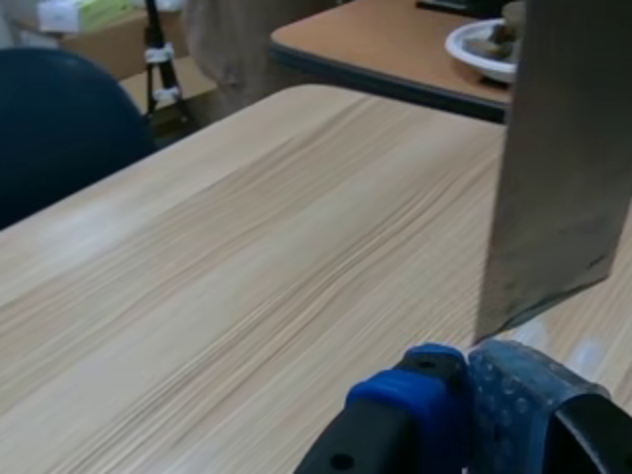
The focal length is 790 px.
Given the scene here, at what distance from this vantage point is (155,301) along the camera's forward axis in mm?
468

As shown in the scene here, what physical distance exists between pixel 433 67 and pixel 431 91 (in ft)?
0.183

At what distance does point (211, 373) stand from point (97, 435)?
0.064 m

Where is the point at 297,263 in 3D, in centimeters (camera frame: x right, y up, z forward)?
(-1.1, -1.7, 49.7)

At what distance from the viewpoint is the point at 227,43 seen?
1216mm

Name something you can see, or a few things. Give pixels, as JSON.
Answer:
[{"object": "flat grey metal plate", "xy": [599, 71]}]

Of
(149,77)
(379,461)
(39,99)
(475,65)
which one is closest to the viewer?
(379,461)

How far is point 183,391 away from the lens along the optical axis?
0.398 metres

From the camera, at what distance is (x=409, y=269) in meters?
0.483

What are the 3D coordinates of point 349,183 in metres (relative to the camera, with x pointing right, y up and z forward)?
(0.025, 0.038, 0.587)

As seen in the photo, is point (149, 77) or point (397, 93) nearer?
point (397, 93)

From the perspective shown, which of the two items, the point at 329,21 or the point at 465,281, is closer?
the point at 465,281

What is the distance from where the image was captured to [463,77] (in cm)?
75.3

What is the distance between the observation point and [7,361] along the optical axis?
1.407ft

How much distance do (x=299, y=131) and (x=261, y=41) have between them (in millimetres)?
552

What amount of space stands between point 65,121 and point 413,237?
290 mm

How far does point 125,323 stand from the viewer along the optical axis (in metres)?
0.452

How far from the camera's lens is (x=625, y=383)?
37.8cm
